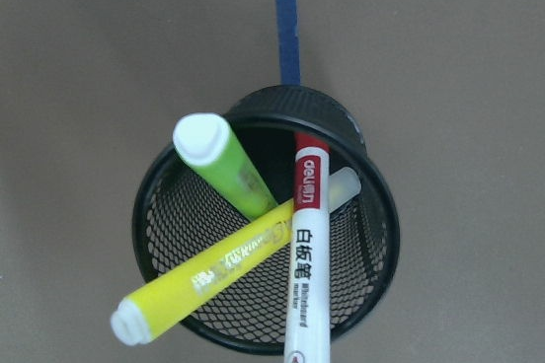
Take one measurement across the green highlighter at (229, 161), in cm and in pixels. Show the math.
Real size: about 1.5 cm
Opposite edges: (202, 179), (245, 152)
Size in the image = sqrt((245 - 202)^2 + (179 - 152)^2) = 51 px
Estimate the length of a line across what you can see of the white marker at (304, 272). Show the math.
Real size: about 1.3 cm
Opposite edges: (289, 272), (329, 274)
Size in the image = sqrt((329 - 289)^2 + (274 - 272)^2) = 40 px
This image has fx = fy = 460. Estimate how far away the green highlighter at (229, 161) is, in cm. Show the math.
Depth = focal length * real size / size in the image = 460 * 1.5 / 51 = 13.5 cm
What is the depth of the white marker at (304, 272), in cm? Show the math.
Depth = focal length * real size / size in the image = 460 * 1.3 / 40 = 14.9 cm
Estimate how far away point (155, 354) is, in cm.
28.5
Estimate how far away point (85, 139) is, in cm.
24.1
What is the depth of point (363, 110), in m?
0.232
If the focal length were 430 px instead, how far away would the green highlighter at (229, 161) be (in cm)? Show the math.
Depth = focal length * real size / size in the image = 430 * 1.5 / 51 = 12.6 cm
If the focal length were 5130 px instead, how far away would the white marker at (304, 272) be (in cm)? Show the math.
Depth = focal length * real size / size in the image = 5130 * 1.3 / 40 = 166.7 cm
